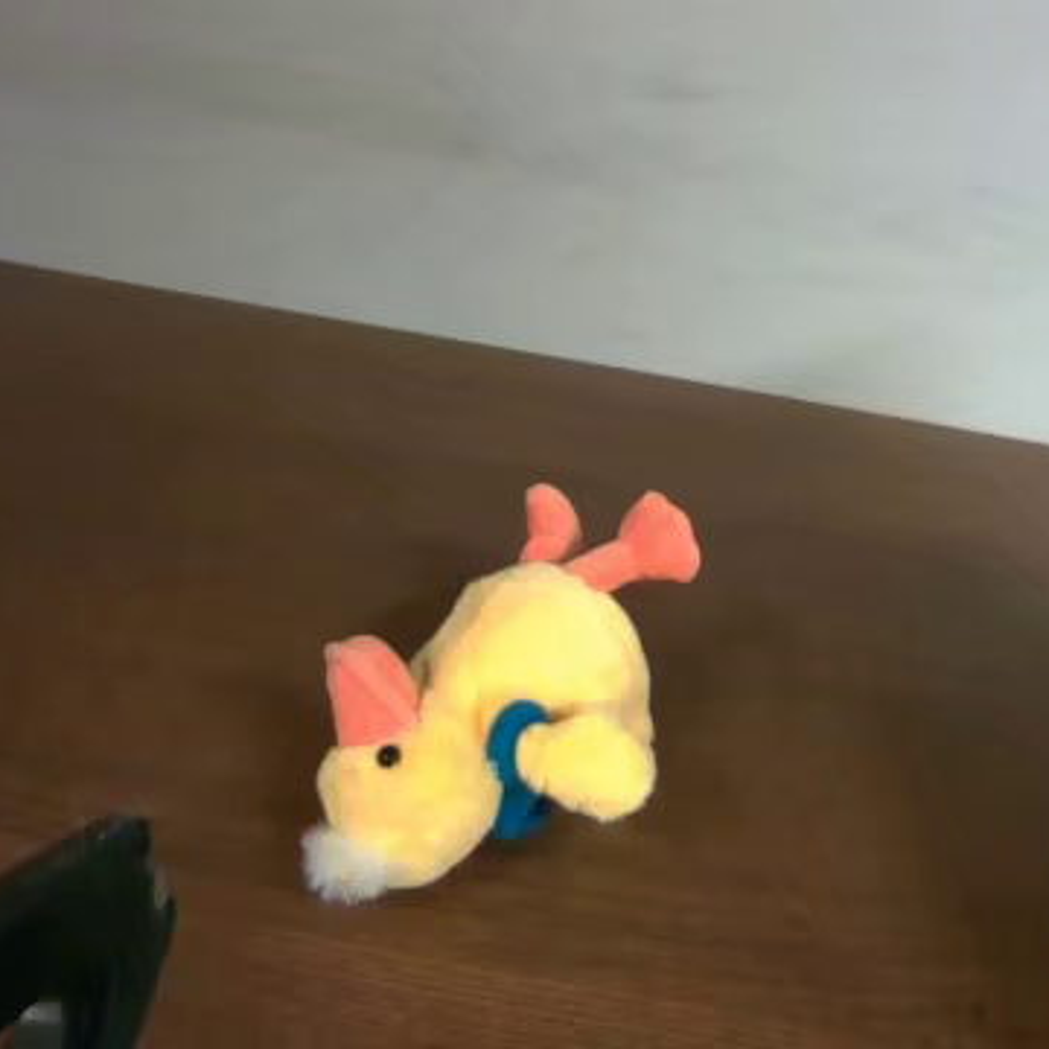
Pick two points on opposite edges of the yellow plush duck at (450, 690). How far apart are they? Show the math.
Actual span: about 9.6 cm
Endpoints: (327, 676), (648, 715)
Span in pixels = sqrt((648 - 327)^2 + (715 - 676)^2) = 323 px
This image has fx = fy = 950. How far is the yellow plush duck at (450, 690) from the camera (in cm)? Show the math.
Depth = focal length * actual span / span in pixels = 950 * 9.6 / 323 = 28.2 cm
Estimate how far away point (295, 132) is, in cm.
57.5
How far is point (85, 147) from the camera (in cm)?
59.4
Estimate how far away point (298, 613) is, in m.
0.37
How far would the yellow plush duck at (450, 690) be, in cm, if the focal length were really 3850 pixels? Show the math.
Depth = focal length * actual span / span in pixels = 3850 * 9.6 / 323 = 114.4 cm
